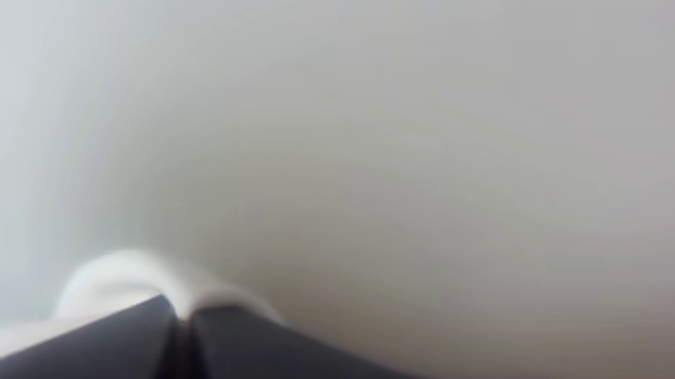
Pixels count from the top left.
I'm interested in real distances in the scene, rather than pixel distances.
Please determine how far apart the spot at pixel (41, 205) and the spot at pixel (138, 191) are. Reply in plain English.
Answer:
I'd say 0.123 meters.
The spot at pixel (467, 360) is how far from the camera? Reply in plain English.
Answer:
It's 0.504 meters away.
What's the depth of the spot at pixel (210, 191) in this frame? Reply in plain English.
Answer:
Close to 0.504 meters.
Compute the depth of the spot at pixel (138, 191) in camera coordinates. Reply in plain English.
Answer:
That's 0.512 meters.
